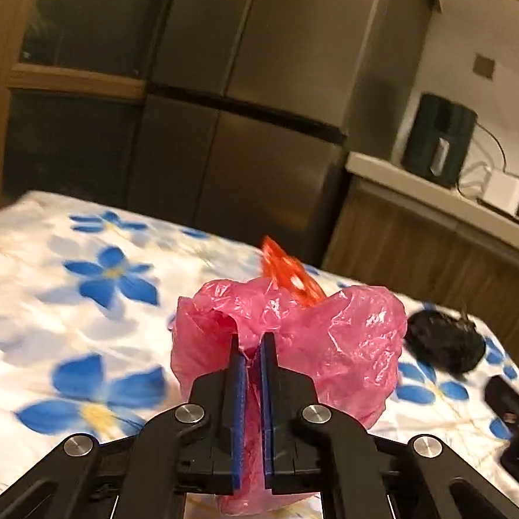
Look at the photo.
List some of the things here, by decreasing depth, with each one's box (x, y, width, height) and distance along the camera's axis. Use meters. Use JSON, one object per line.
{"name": "black air fryer", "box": [402, 93, 75, 95], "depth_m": 1.014}
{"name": "red plastic bag", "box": [262, 236, 63, 71], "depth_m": 0.308}

